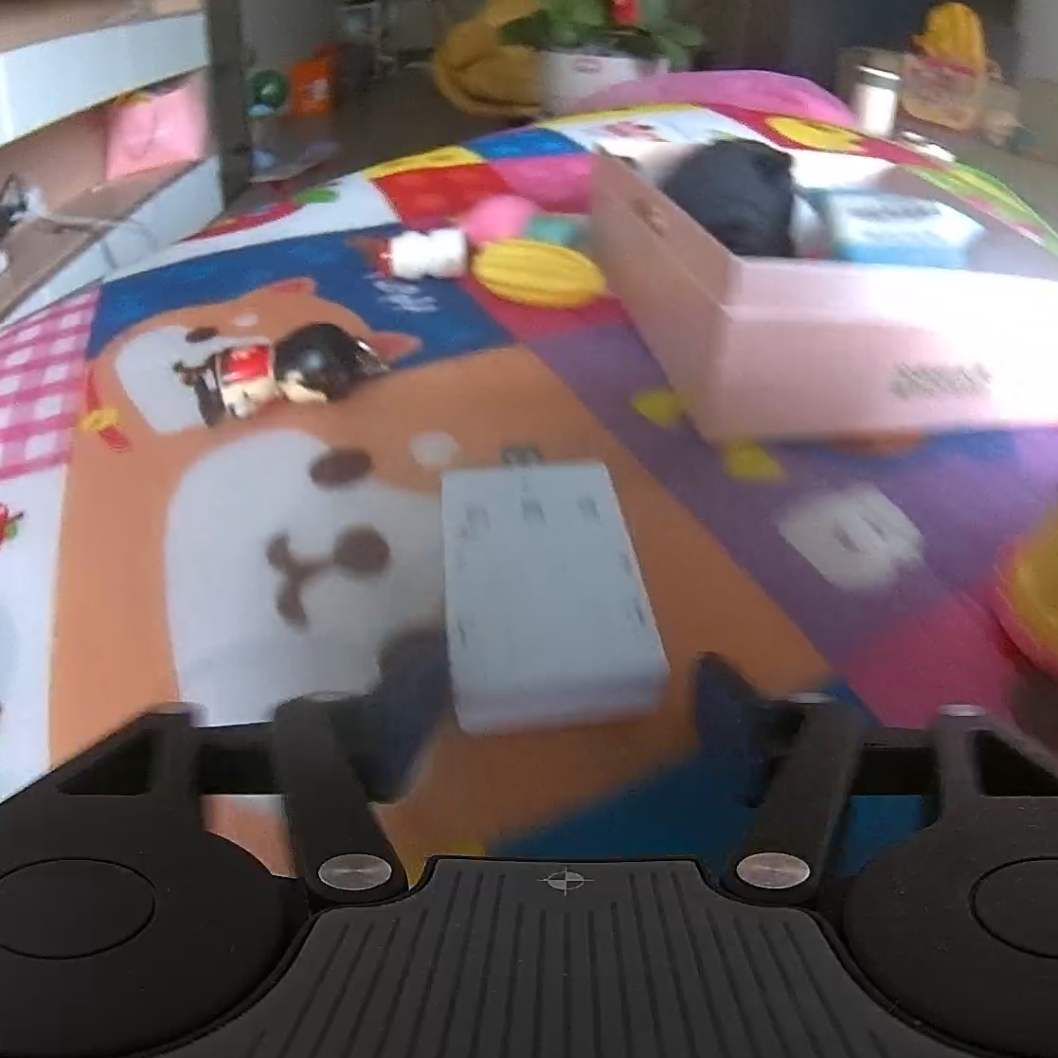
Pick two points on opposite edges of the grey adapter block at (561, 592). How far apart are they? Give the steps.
Real span: about 4.3 cm
Endpoints: (445, 604), (644, 584)
Span in pixels = sqrt((644 - 445)^2 + (604 - 584)^2) = 200 px
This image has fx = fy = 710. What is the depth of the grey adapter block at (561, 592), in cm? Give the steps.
Distance from the camera = focal length * real span / span in pixels = 710 * 4.3 / 200 = 15.3 cm
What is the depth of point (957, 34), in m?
1.73
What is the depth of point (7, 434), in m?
0.24
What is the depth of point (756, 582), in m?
0.20
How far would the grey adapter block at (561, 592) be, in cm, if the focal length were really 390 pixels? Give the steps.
Distance from the camera = focal length * real span / span in pixels = 390 * 4.3 / 200 = 8.4 cm
